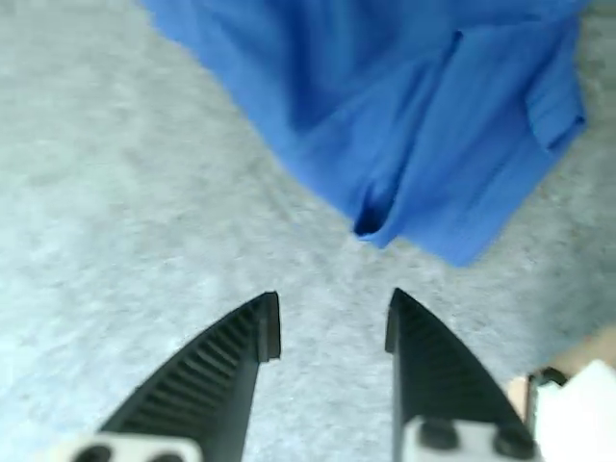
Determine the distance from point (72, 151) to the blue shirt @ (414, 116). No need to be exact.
around 186 millimetres

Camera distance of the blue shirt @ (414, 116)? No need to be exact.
around 196 millimetres

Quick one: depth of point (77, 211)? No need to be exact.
around 256 millimetres

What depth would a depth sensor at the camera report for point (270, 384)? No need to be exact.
around 271 millimetres

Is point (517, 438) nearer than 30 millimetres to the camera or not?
no

